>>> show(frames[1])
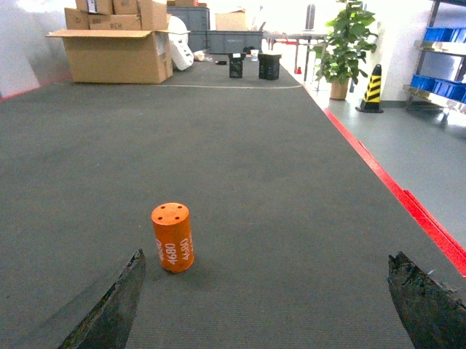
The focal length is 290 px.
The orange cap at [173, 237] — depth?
0.341 meters
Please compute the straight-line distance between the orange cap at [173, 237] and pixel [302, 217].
0.229 meters
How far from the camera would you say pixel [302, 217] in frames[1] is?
0.479 meters
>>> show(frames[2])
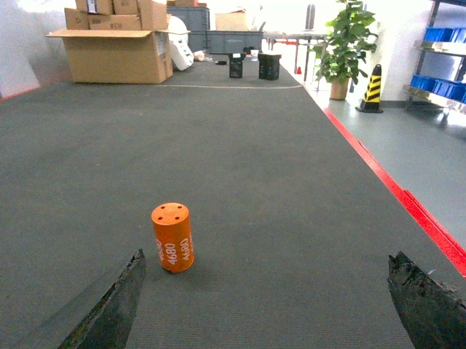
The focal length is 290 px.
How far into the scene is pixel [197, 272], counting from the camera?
0.369 meters
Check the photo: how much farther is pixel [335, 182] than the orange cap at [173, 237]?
0.246 meters
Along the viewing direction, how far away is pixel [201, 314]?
0.319 meters
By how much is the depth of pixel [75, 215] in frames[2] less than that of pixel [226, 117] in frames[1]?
0.505 meters
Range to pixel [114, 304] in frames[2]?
0.078 meters
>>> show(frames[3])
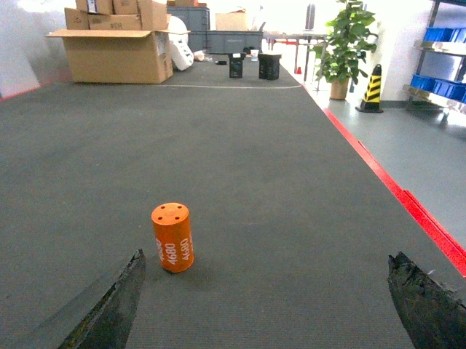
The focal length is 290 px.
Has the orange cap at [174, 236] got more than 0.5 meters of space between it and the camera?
No
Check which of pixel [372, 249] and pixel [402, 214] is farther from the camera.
Pixel [402, 214]
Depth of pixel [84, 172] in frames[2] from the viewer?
0.620 meters
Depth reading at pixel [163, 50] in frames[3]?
1.522 meters
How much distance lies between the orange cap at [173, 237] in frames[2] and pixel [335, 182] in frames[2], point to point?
0.374 meters
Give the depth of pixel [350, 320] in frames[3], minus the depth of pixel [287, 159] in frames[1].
-0.381 meters
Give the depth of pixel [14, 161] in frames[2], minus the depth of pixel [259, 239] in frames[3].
0.235 meters
